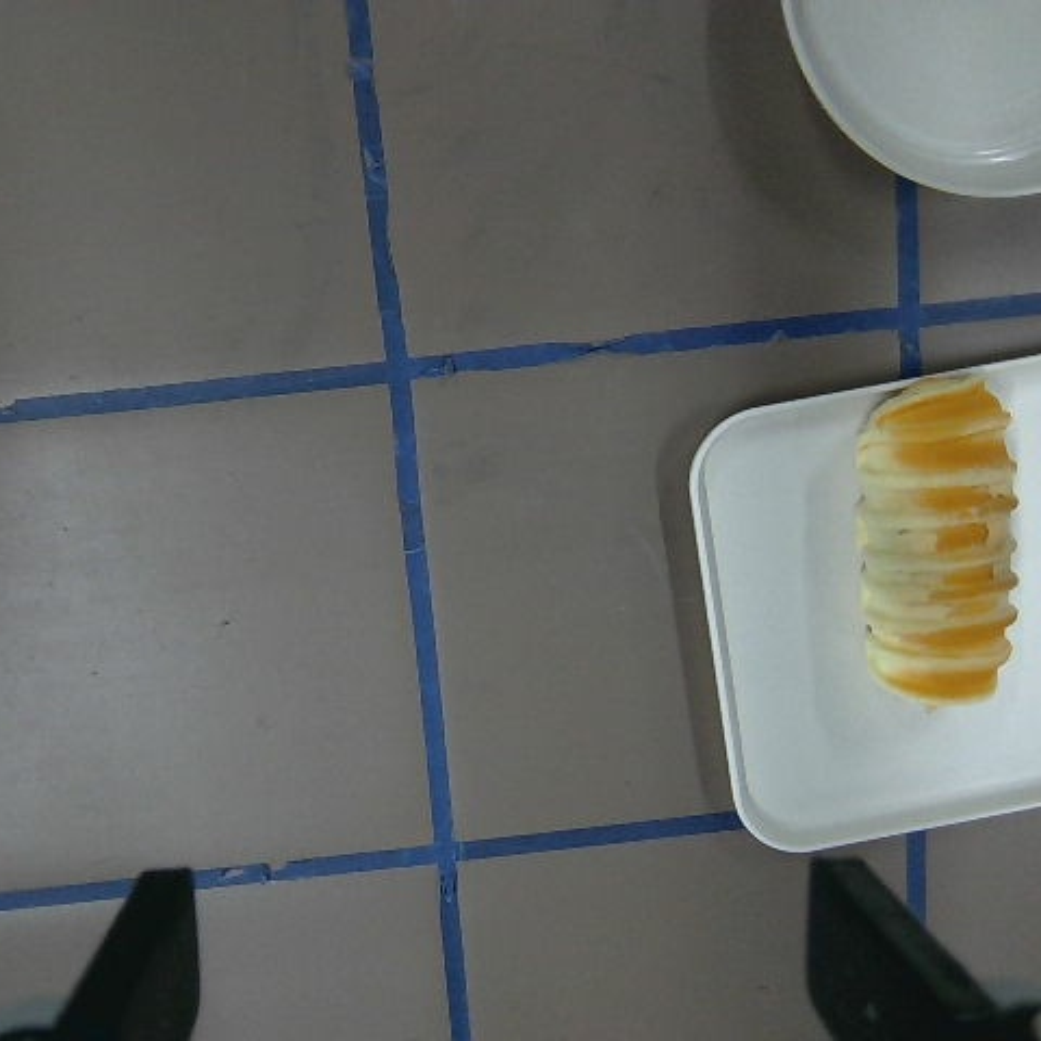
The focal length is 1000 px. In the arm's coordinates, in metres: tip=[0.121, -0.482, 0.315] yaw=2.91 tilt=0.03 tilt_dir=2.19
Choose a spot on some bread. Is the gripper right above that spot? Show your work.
Bread: pixel (933, 460)
Where the gripper would land: (434, 568)
Gap right in the image ≈ 0.218 m
Gap up in the image ≈ 0.049 m
Image right, in the arm's axes = (cos(yaw), sin(yaw)) = (cos(2.91), sin(2.91)) = (-0.973, 0.230)
Image up, in the arm's axes = (-sin(yaw), cos(yaw)) = (-0.230, -0.973)
Move = gap right * image right + gap up * image up = 0.218 * (-0.973, 0.230) + 0.049 * (-0.230, -0.973) = (-0.223, 0.002) m
New position = tip + move = (0.121, -0.482) + (-0.223, 0.002) = (-0.102, -0.480) m
Distance to move = sqrt((-0.223)^2 + 0.002^2) = 0.223 m
Lined up (within 0.02 m)? 0.223 >= 0.02, so no
